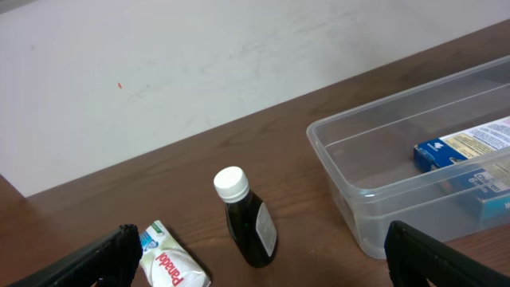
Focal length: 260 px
Prompt: If this image were split down the middle into two tiles, which tile would lack the white packet seen at 170,267, left or right?
Response: right

Prompt: If the white packet seen at 170,267 were moved halfway toward the dark bottle seen at 252,229, would it then be right of the dark bottle seen at 252,229 in the camera's view?
Response: no

